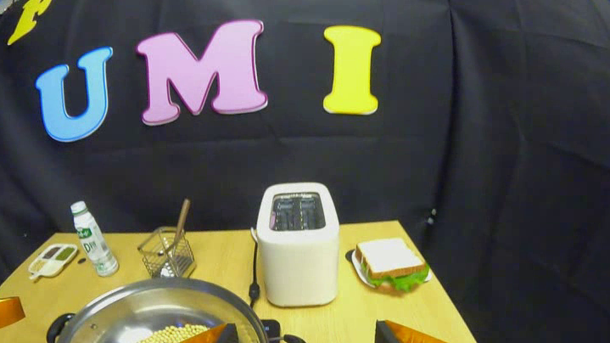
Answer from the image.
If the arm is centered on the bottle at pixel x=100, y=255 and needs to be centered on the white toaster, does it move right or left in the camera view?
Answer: right
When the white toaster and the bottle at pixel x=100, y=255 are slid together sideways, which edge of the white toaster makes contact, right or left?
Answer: left
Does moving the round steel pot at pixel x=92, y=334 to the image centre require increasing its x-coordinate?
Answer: yes
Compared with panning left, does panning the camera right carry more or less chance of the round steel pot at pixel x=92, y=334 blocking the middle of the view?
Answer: less
